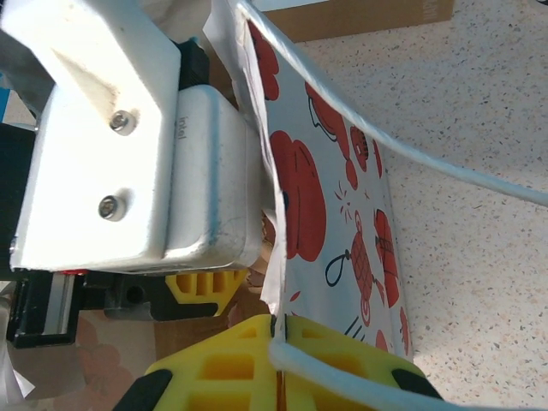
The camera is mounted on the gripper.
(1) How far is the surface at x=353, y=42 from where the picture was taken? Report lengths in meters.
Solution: 0.356
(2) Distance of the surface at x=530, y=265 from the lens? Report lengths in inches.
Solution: 10.3
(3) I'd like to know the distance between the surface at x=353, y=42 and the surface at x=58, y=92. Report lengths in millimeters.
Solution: 341
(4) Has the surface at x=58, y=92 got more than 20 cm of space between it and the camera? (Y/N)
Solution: N
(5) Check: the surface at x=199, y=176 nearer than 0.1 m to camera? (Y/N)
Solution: Y
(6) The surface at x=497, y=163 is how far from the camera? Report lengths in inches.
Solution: 11.1
